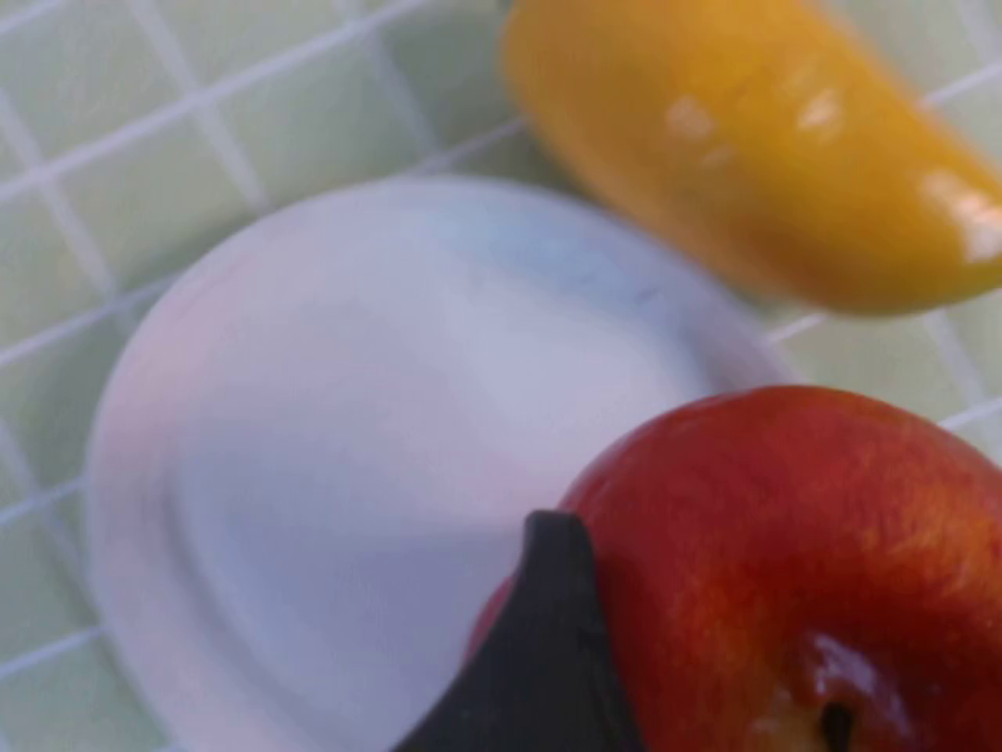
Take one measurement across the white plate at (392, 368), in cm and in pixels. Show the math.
Physical size ≈ 16.1 cm
Opposite edges: (126, 662), (603, 216)
Size in the image = √((603 - 126)² + (662 - 216)²) = 653 px
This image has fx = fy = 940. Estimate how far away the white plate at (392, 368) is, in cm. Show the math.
Depth = focal length · physical size / size in the image = 940 · 16.1 / 653 = 23.2 cm
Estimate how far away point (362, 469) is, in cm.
24.9
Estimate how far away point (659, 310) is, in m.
0.238
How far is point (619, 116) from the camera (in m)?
0.193
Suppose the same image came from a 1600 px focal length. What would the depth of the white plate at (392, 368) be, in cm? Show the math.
Depth = focal length · physical size / size in the image = 1600 · 16.1 / 653 = 39.4 cm
